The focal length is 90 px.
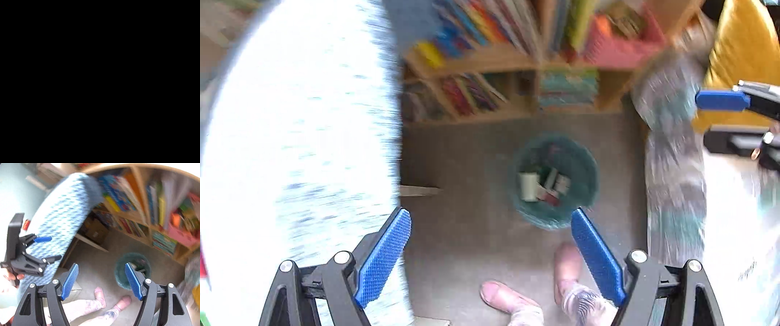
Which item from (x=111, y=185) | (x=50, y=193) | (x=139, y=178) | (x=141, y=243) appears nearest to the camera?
(x=139, y=178)

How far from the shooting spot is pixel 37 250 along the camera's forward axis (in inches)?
12.05

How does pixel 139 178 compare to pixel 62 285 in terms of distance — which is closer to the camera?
pixel 62 285

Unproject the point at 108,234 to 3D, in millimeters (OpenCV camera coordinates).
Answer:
(97, -121, 1015)

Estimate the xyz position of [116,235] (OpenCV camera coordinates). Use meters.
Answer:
(0.188, -0.097, 0.945)

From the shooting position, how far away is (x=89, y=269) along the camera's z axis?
0.98 meters

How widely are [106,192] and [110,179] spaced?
0.314ft

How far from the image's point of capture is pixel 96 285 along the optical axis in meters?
0.87

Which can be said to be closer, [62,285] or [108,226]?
[62,285]

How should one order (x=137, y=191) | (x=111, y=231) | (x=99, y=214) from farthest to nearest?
(x=111, y=231), (x=99, y=214), (x=137, y=191)

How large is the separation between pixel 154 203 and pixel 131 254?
360mm

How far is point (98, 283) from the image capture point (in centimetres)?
86.5

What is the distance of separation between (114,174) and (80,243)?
102.4 centimetres

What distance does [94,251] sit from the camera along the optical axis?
40.90 inches

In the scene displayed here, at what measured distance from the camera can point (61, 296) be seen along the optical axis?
5.9 centimetres

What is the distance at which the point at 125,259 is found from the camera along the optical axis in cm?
58.0

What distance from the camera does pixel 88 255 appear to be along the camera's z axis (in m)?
1.06

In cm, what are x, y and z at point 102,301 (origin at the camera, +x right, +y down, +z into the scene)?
(1.9, 56.9, 71.6)

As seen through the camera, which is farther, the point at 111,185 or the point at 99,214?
the point at 99,214

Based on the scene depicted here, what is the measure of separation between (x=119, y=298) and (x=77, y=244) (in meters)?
0.92

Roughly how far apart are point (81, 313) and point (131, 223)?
30.97 inches

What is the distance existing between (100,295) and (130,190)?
2.930 ft

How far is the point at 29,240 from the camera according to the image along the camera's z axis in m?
0.18
